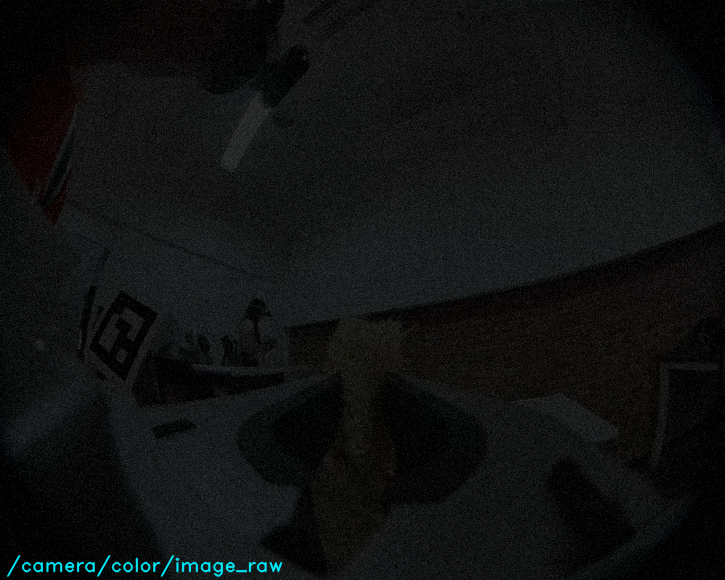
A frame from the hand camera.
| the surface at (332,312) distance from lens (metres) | 1.8 |
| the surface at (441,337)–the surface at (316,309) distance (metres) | 1.4 |
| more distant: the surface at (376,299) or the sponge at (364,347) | surface at (376,299) |
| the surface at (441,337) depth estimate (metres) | 1.2 |
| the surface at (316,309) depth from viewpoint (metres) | 2.0 |
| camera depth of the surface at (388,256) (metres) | 1.6 |
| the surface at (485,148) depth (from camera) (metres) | 1.2 |
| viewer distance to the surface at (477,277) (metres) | 1.1 |
